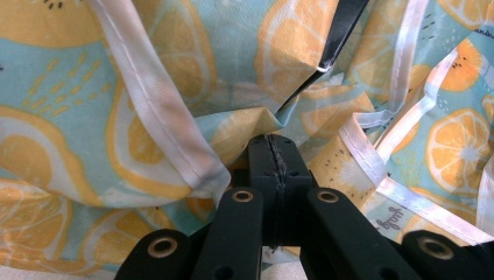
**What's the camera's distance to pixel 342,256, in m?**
It's about 0.052 meters away.

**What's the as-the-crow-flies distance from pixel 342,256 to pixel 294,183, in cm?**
My estimate is 3.0 centimeters.

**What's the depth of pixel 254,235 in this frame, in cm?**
Somewhere near 5.8 centimeters.

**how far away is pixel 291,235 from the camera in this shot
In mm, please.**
It's about 84 millimeters away.

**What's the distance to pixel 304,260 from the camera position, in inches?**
It's about 3.1 inches away.

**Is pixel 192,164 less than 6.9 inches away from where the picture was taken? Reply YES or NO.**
YES.

